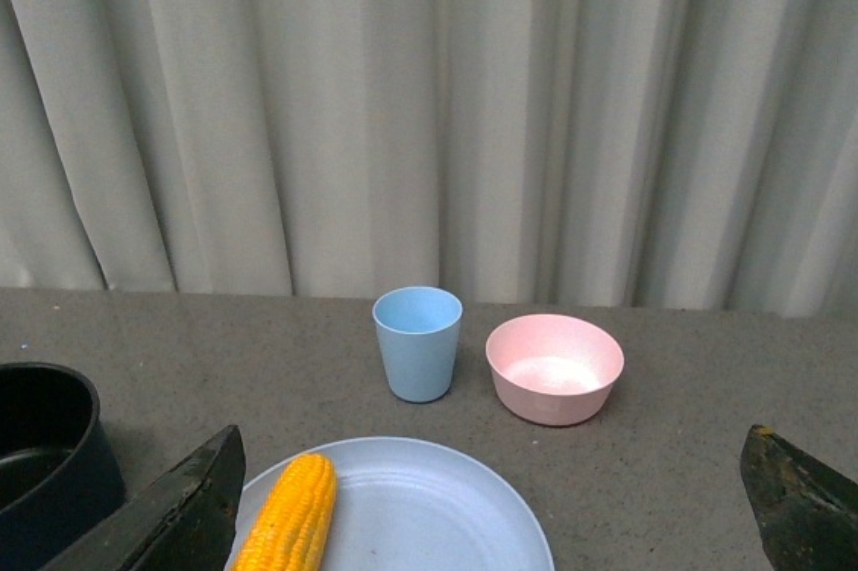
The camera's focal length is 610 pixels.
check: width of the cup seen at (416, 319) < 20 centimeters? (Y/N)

Y

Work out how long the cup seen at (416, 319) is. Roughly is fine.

around 10 centimeters

